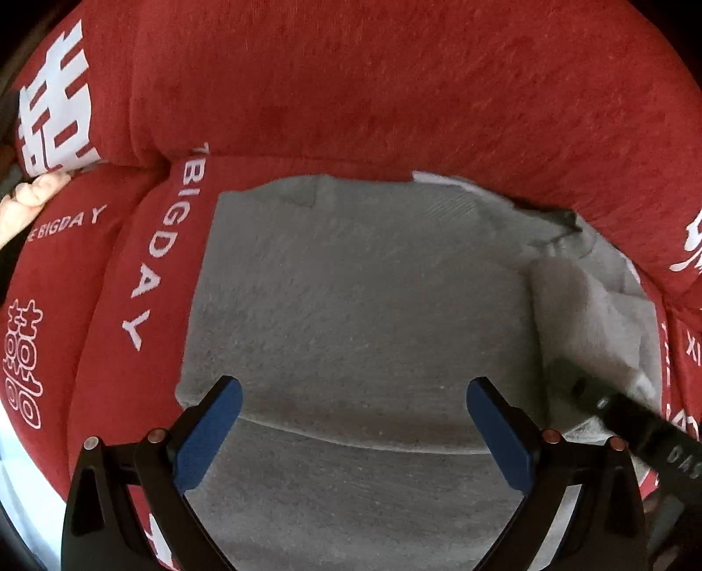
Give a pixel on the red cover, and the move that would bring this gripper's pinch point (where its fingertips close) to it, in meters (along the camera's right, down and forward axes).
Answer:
(351, 88), offset (-0.001, -0.167, 0.002)

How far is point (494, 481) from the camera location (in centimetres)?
12.6

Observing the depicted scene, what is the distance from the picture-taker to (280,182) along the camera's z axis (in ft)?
0.660

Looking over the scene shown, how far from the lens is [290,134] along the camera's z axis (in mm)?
181

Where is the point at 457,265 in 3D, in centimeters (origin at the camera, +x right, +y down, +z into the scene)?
(7.2, -2.3, 17.7)

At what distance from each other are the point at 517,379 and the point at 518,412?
0.093 m

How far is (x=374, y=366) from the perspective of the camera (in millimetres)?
152

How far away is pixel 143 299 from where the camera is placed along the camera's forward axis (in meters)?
0.178

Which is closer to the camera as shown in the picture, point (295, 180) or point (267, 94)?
point (267, 94)

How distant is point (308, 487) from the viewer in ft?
0.408

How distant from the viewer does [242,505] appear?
116 mm

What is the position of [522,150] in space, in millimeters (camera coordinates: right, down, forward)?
(120, -105, 143)

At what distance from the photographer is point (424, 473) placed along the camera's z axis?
13.0 centimetres

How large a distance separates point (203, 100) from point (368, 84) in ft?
0.433

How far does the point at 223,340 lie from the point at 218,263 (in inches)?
2.16

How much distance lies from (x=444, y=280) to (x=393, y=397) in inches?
3.27

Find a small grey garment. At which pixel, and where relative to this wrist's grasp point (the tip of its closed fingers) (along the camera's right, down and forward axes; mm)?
(360, 308), offset (5, -29, 33)

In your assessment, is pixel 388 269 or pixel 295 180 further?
pixel 295 180

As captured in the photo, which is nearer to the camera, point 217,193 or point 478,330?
point 478,330
